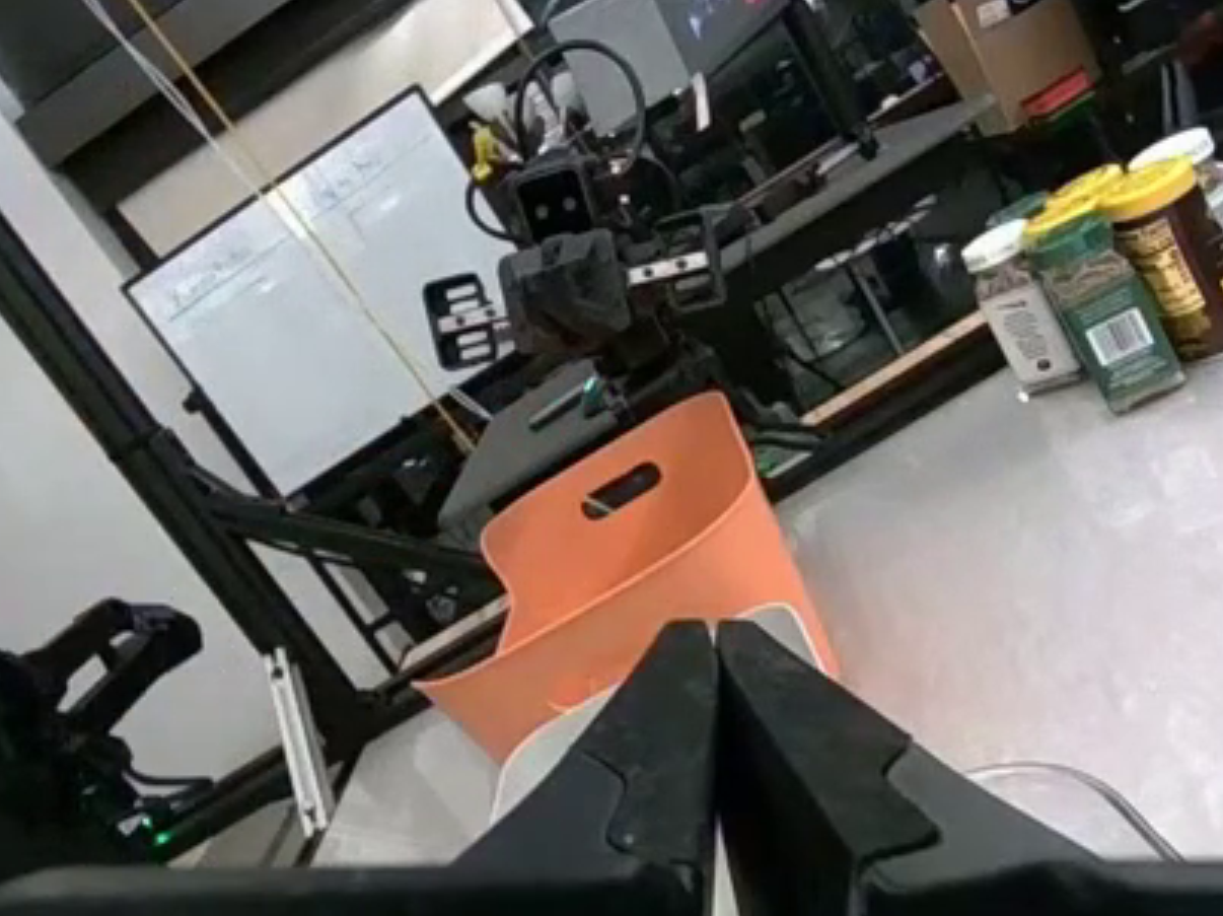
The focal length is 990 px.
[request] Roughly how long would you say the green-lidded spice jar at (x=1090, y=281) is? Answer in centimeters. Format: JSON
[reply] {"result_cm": 12.4}
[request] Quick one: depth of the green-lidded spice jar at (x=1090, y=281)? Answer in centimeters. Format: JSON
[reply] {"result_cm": 55.6}
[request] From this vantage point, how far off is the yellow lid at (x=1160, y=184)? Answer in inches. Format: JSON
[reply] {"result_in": 21.1}
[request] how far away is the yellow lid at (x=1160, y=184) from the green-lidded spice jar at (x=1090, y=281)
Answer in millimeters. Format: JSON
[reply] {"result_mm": 61}
